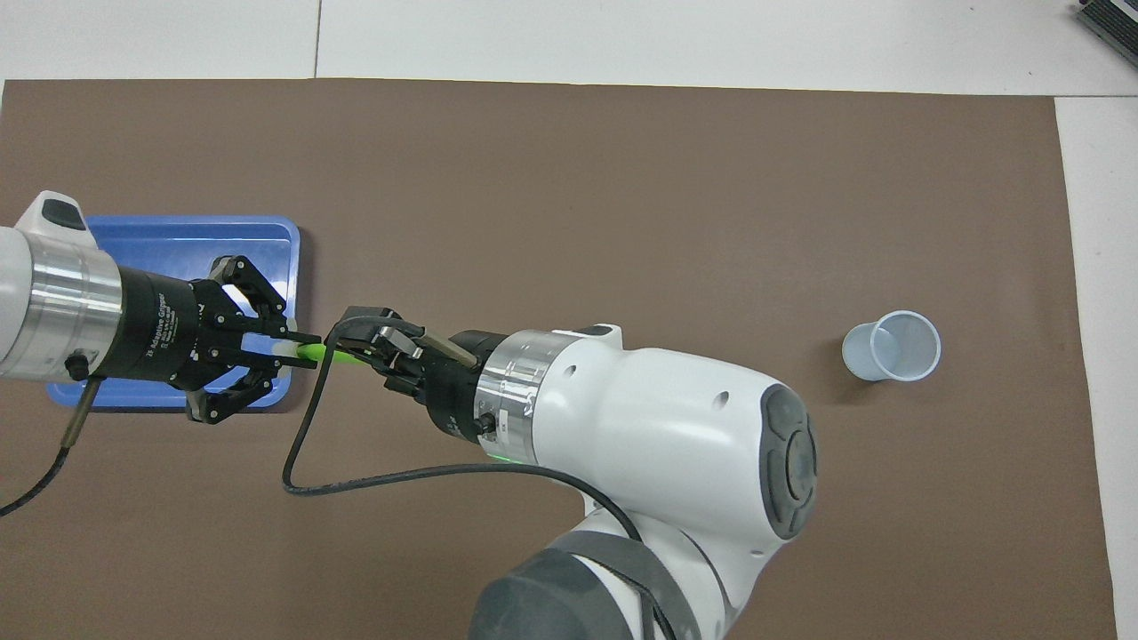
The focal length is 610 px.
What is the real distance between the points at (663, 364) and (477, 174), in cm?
67.8
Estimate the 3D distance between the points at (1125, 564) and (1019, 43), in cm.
78.3
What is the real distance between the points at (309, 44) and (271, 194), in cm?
24.7
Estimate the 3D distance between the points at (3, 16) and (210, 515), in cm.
84.3
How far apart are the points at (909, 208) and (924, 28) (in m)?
0.299
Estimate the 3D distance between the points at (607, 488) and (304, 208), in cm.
75.2
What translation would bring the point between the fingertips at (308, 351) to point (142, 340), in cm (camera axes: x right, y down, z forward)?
-3.9, -1.6, -16.2
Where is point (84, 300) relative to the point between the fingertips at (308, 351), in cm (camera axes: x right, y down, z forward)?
-5.0, -4.1, -19.7
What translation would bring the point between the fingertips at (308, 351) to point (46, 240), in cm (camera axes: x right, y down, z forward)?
-7.6, -7.7, -19.2
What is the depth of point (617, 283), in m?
0.892
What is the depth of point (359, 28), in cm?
94.1
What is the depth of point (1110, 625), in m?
0.824
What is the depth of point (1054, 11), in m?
0.967
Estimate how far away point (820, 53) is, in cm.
94.3
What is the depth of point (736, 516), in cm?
27.4
